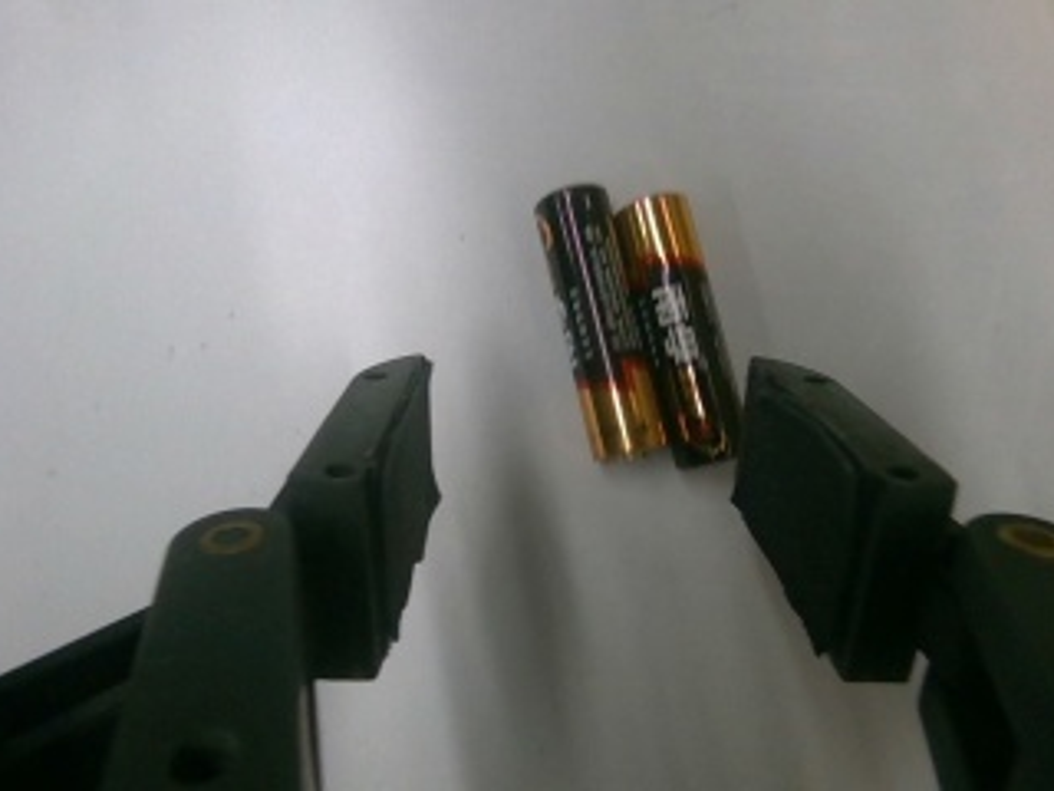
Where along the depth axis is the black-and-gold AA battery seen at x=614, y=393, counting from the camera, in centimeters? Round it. About 12 cm.
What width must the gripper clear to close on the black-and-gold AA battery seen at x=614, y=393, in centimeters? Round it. 1 cm, roughly.
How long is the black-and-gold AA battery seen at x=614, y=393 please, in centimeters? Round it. I'd put the black-and-gold AA battery seen at x=614, y=393 at 5 cm.
